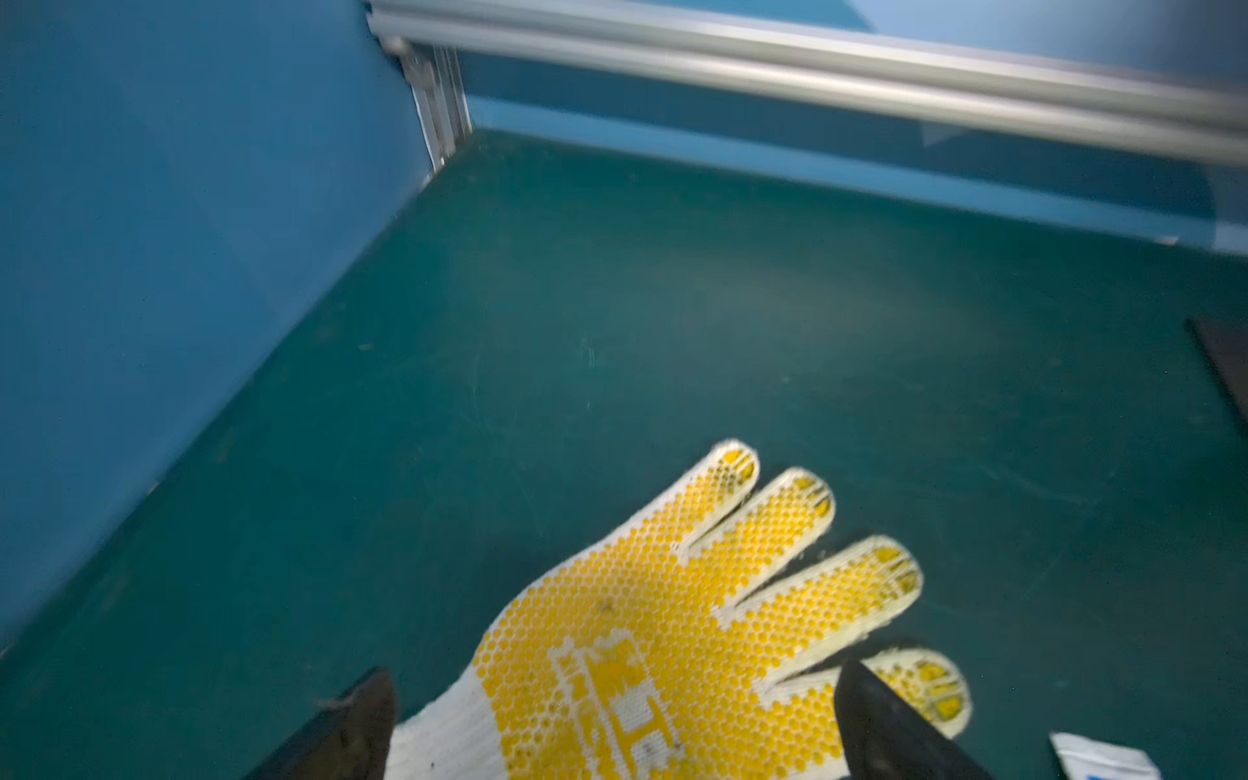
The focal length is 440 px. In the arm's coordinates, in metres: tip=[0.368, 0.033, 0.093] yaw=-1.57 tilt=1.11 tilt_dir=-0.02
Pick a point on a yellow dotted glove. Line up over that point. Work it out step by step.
Yellow dotted glove: pixel (634, 673)
Going straight down, the gripper lands at: (605, 711)
Error right in the image ~ 0.011 m
Error up in the image ~ 0.011 m
Image right, in the arm's axes = (cos(yaw), sin(yaw)) = (cos(-1.57), sin(-1.57)) = (0.001, -1.000)
Image up, in the arm's axes = (-sin(yaw), cos(yaw)) = (1.000, 0.001)
Move = error right * image right + error up * image up = 0.011 * (0.001, -1.000) + 0.011 * (1.000, 0.001) = (0.011, -0.011) m
Goal = tip + move = (0.368, 0.033) + (0.011, -0.011) = (0.379, 0.022) m
Length of the move = sqrt(0.011**2 + (-0.011)**2) = 0.016 m
Lined up before moving (within 0.02 m)? 0.016 < 0.02, so yes
